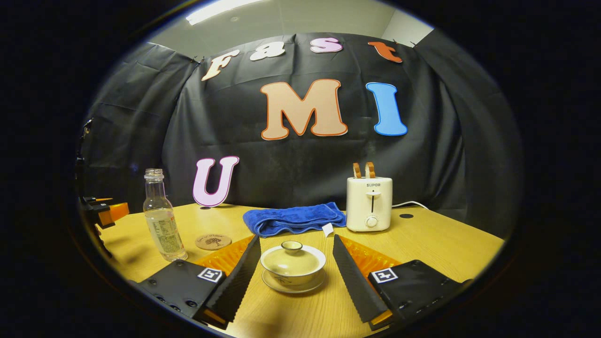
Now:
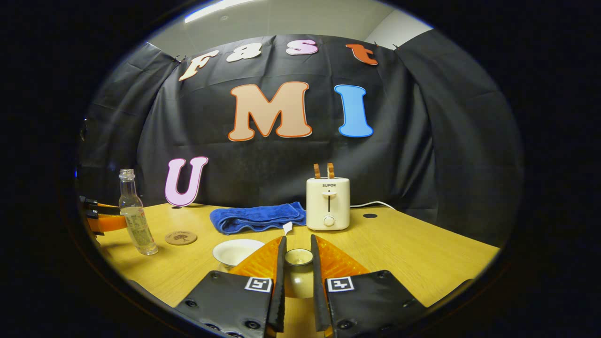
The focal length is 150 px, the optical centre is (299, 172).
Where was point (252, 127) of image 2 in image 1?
[286, 125]
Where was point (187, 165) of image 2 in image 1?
[217, 165]
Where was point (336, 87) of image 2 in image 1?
[367, 85]
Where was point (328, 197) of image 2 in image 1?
[372, 197]
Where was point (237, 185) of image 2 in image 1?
[270, 185]
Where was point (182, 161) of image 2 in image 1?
[211, 161]
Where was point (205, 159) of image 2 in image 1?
[236, 159]
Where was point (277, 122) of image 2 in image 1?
[312, 120]
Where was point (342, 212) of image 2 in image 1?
[385, 212]
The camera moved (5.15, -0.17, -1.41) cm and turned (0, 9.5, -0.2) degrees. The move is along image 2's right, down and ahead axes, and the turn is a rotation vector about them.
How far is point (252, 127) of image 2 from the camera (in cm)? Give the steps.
In image 1: (286, 125)
Lens distortion: too large to triangulate
Depth by eye ~ 64.6 cm
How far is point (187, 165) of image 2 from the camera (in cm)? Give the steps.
In image 1: (217, 165)
Lens distortion: too large to triangulate
Depth by eye ~ 71.6 cm
